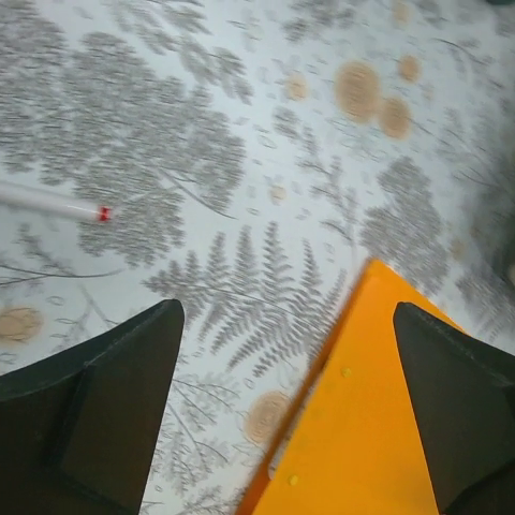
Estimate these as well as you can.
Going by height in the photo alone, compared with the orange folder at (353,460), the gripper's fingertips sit higher.
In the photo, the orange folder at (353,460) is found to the right of the gripper.
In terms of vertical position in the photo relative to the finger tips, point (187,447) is further down.
